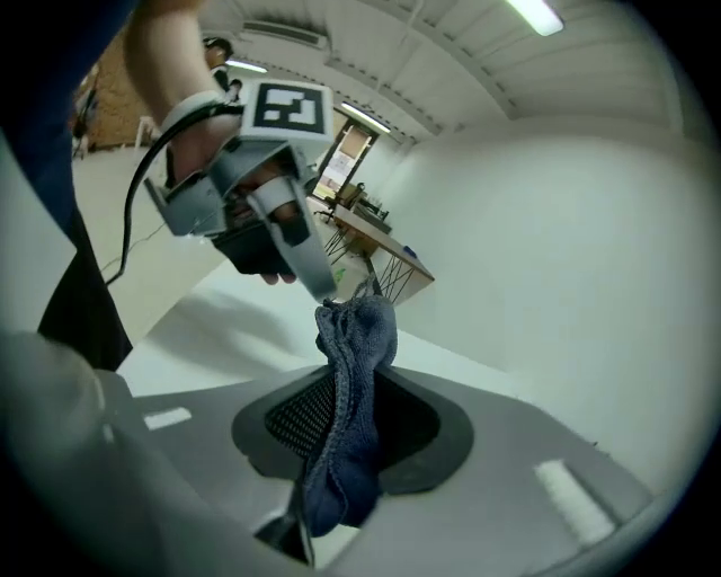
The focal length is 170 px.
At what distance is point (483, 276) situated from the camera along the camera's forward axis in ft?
3.19

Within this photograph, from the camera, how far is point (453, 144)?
179.8 cm

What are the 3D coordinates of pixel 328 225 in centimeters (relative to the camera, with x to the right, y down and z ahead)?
(-59.7, -111.8, 314.8)

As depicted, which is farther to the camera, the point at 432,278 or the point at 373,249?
the point at 373,249

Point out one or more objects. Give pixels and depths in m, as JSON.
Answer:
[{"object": "cloth", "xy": [352, 394], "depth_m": 0.088}]

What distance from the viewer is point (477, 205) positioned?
1196 millimetres

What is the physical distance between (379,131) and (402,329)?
4634 mm

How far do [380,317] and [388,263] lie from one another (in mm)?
2027

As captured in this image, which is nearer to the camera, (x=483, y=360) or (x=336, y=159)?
(x=483, y=360)

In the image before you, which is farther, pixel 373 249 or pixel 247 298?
pixel 373 249

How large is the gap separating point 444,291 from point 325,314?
130.8 centimetres

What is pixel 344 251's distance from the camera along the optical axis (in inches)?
100.69

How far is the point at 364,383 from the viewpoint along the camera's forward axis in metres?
0.09

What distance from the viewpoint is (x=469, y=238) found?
3.882 feet

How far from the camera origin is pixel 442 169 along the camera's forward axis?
184.2 cm

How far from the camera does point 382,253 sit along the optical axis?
236.6 centimetres

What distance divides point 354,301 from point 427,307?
4.365 ft

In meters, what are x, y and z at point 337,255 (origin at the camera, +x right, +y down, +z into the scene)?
(-0.311, -0.407, 2.364)
